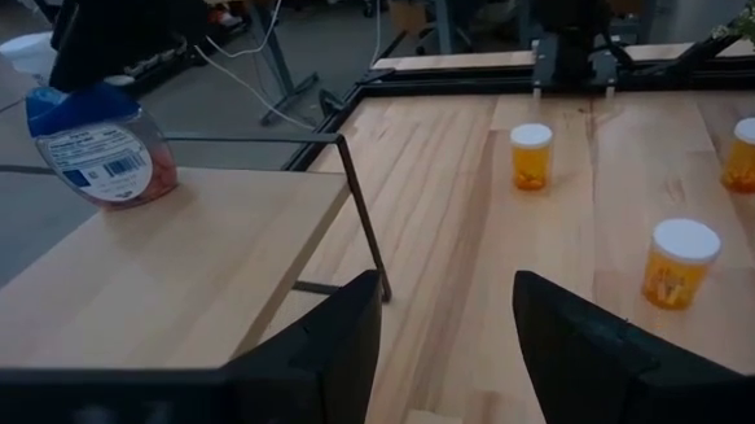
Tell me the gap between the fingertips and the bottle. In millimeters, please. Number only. 286
